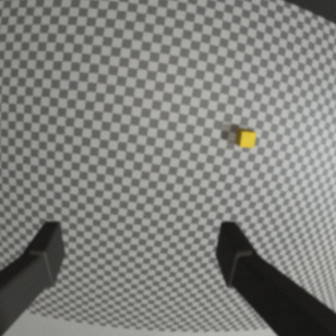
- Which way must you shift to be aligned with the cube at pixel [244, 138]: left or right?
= right
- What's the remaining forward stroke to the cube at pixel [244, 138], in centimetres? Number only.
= 29.6
